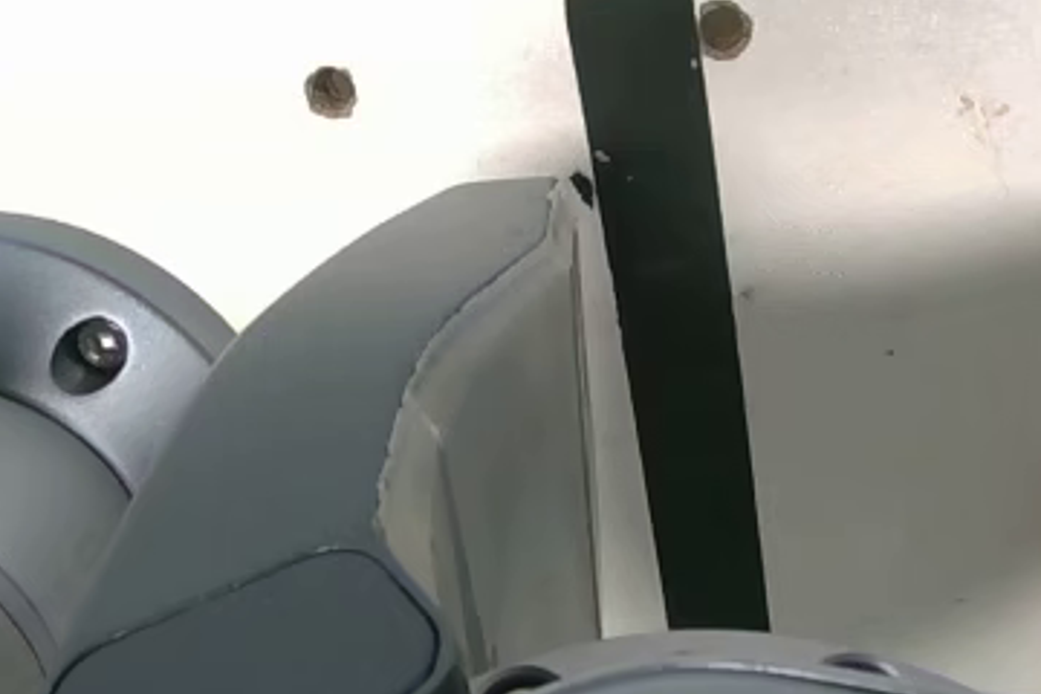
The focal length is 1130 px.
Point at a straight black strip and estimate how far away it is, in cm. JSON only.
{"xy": [637, 24], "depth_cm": 17.7}
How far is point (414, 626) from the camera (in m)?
0.071
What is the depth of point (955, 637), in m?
0.221
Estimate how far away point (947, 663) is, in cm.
22.4
